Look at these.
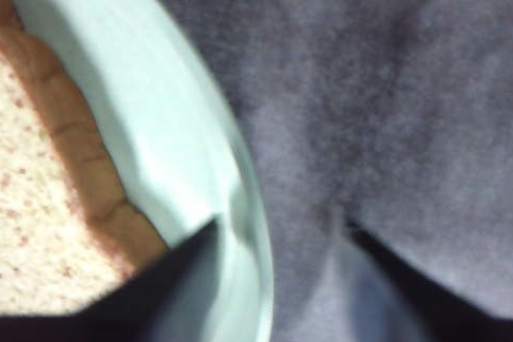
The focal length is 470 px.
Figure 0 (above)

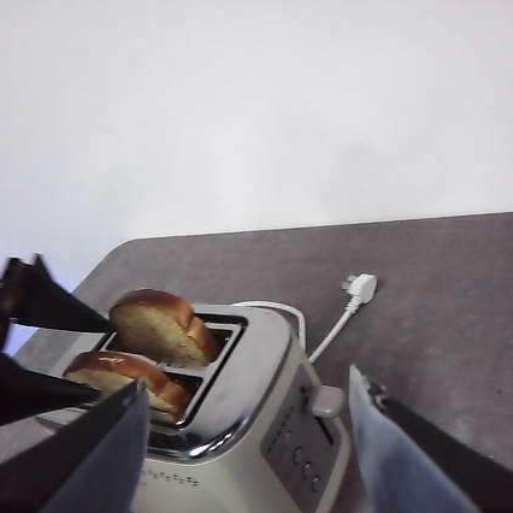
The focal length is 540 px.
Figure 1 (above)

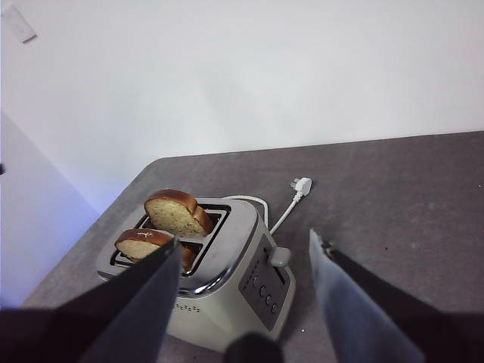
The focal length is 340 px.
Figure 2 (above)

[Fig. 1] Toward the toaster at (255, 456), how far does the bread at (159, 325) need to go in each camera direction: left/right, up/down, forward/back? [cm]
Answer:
right: 8.5, down: 9.0, back: 8.4
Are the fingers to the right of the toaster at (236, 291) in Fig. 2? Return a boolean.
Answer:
True
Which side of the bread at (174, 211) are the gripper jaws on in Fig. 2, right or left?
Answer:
right
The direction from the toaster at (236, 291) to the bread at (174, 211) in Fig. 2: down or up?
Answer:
up
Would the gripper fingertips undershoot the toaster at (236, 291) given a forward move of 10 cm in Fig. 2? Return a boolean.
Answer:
True
